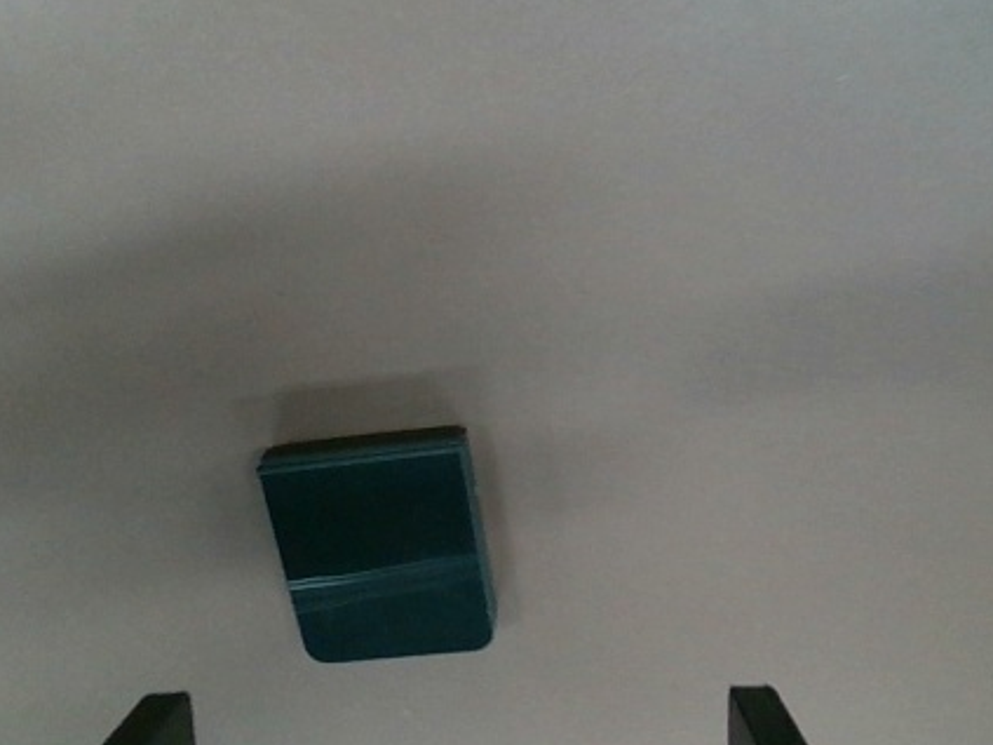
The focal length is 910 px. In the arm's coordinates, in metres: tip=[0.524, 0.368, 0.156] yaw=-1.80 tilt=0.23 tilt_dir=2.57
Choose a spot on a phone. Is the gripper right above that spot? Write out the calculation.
Phone: at (381, 544)
Where the gripper would land: (520, 398)
Error right in the picture ~ -0.047 m
Error up in the picture ~ -0.048 m
Picture right, in the arm's axes = (cos(yaw), sin(yaw)) = (cos(-1.80), sin(-1.80)) = (-0.227, -0.974)
Picture up, in the arm's axes = (-sin(yaw), cos(yaw)) = (0.974, -0.227)
Move = error right * picture right + error up * picture up = -0.047 * (-0.227, -0.974) + (-0.048) * (0.974, -0.227) = (-0.036, 0.057) m
Goal = tip + move = (0.524, 0.368) + (-0.036, 0.057) = (0.488, 0.425) m
Length of the move = sqrt((-0.036)**2 + 0.057**2) = 0.067 m
Lined up (within 0.02 m)? 0.067 >= 0.02, so no
